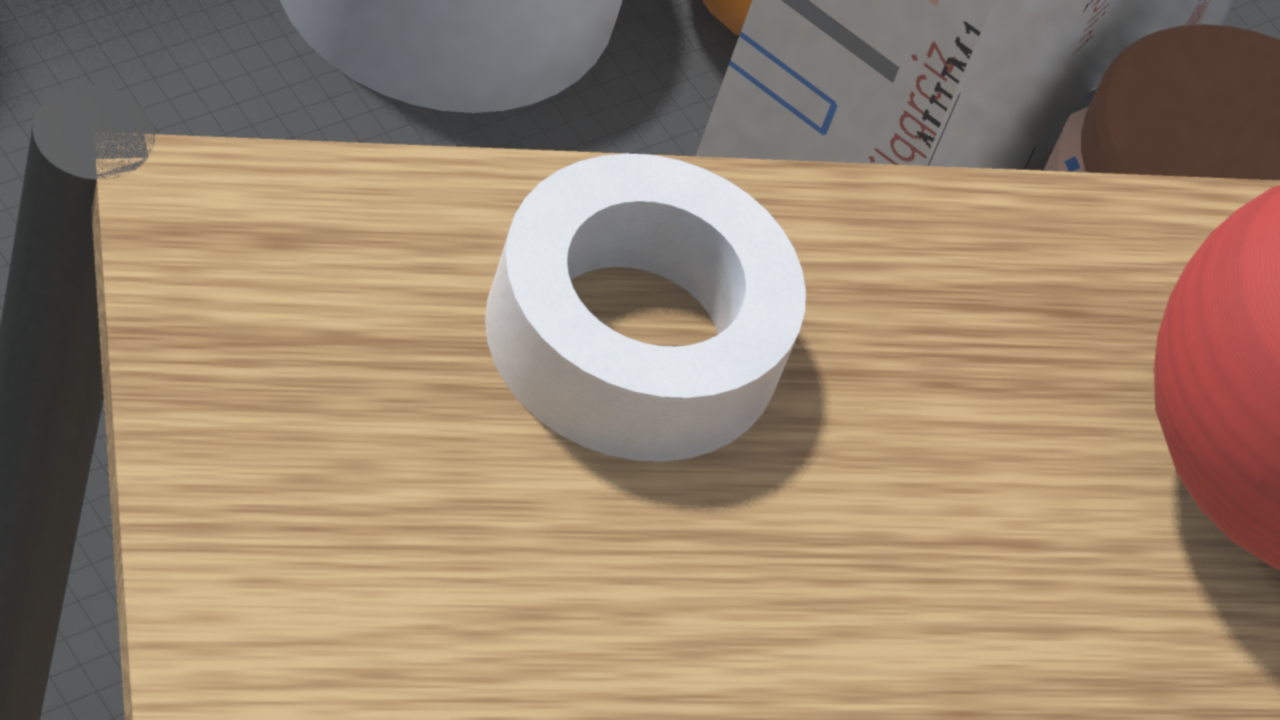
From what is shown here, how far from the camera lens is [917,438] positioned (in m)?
0.711

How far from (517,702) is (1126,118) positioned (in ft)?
1.063

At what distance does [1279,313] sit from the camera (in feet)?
2.192

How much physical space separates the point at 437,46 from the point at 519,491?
0.385 meters

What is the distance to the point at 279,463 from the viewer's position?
676 millimetres

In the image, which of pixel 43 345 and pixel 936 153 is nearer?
pixel 43 345

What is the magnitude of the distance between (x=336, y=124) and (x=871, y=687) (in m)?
0.420

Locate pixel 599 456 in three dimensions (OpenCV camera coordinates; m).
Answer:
(-0.007, 0.017, 0.692)

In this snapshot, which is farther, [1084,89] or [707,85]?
[707,85]

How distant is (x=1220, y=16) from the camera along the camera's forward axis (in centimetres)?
107.3

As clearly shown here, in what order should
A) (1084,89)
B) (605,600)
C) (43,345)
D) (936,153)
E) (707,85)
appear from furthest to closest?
(707,85)
(1084,89)
(936,153)
(43,345)
(605,600)

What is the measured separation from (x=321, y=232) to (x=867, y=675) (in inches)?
4.94

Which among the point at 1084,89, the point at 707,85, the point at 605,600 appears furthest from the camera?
the point at 707,85

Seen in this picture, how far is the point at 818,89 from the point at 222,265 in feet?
0.785

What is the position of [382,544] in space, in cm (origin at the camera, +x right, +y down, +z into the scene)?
(-4.3, 3.1, 67.1)

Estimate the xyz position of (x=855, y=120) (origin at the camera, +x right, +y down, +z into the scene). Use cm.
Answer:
(4.9, -5.4, 90.3)

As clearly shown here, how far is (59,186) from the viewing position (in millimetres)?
707

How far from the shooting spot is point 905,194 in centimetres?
74.5

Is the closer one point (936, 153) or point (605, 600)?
point (605, 600)

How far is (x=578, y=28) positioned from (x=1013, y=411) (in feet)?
1.209

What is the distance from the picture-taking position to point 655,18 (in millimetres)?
1110

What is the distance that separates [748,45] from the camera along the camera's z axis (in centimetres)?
91.1

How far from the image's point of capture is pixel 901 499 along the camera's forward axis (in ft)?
2.301
